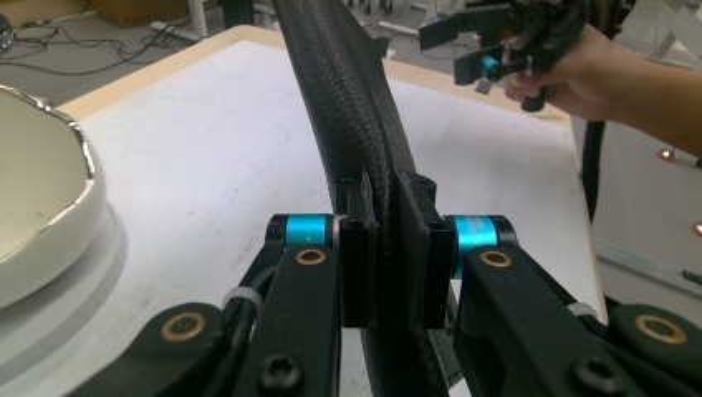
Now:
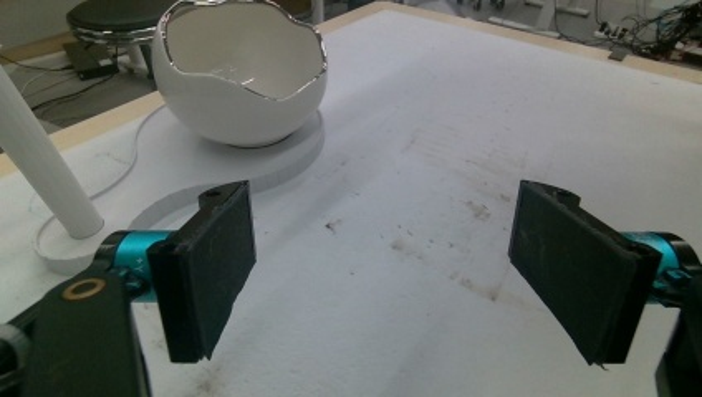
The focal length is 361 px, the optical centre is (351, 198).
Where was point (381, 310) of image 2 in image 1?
out of view
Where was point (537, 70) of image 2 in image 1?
[404, 117]
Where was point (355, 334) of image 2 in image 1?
out of view
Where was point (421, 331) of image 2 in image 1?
out of view
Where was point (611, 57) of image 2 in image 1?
[478, 89]
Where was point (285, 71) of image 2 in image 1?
[46, 180]
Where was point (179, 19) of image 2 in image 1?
out of view
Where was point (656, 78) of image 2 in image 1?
[517, 118]
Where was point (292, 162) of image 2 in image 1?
[53, 328]
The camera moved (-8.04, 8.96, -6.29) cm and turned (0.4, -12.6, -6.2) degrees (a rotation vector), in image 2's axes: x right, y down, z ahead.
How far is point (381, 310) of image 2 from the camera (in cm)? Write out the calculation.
Same point in image 1: out of view, so can't triangulate
Depth ~ 21.8 cm
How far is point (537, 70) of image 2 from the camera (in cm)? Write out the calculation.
Same point in image 1: (404, 117)
Lens distortion: small
Corrected for the turn = (404, 117) rotated by (-0.4, 12.6, 6.2) degrees = (498, 126)
Shift in y = 126 - 70 = 56 px
Pixels from centre = 126 - 198 = -72 px
Depth = (focal length * move down - pixels from centre * move ahead) / shift = (361 * 8.96 - (-72) * (-6.29)) / 56 = (3234.56 - 452.88) / 56 = 2781.68 / 56 = 49.7 cm
